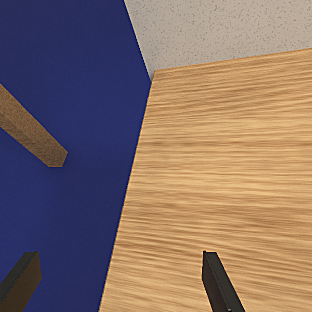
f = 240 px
In camera coordinates, the spot at 171,221 has a depth of 22.5 cm.
The z-distance from the camera to the spot at 79,37 is 245.5 cm.
Measured from the camera, the farther of the spot at 167,250 and the spot at 252,65 is the spot at 252,65.
Relative to the camera, the spot at 256,252 sits at a depth of 19.5 cm.
From the lens, the spot at 212,141 is about 26.3 cm away.
